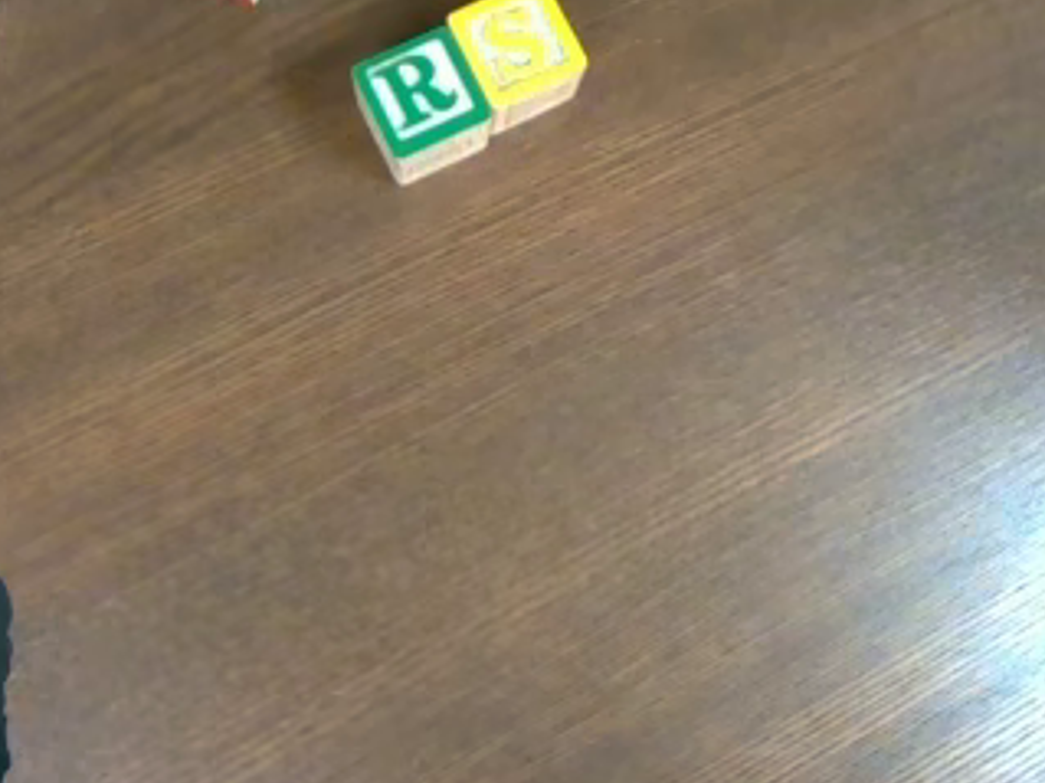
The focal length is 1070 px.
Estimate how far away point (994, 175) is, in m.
0.336
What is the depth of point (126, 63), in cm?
31.9
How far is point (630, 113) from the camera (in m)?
0.330
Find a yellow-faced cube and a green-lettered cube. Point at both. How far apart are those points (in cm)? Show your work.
Yellow-faced cube: pixel (525, 57), depth ~ 29.8 cm
Green-lettered cube: pixel (417, 90), depth ~ 29.4 cm
Difference in the image plane ~ 3.1 cm
Depth difference = 29.8 - 29.4 = 0.4 cm
Total distance = sqrt(difference in the image plane**2 + depth difference**2) = sqrt(3.1**2 + 0.4**2) = 3.1 cm
